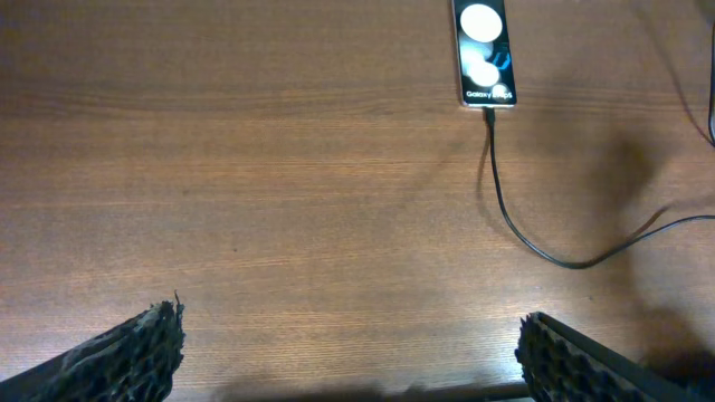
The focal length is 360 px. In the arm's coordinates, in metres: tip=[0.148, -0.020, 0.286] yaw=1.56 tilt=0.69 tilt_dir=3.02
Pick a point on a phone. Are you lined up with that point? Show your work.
Phone: at (487, 87)
Going straight down, the gripper lands at: (329, 297)
Offset right in the picture ~ 0.189 m
Offset up in the picture ~ 0.257 m
Picture right, in the arm's axes = (cos(yaw), sin(yaw)) = (cos(1.56), sin(1.56)) = (0.011, 1.000)
Picture up, in the arm's axes = (-sin(yaw), cos(yaw)) = (-1.000, 0.011)
Move = offset right * picture right + offset up * picture up = 0.189 * (0.011, 1.000) + 0.257 * (-1.000, 0.011) = (-0.255, 0.192) m
New position = tip + move = (0.148, -0.020) + (-0.255, 0.192) = (-0.107, 0.172) m
Distance to move = sqrt((-0.255)**2 + 0.192**2) = 0.319 m
Lined up (within 0.02 m)? 0.319 >= 0.02, so no
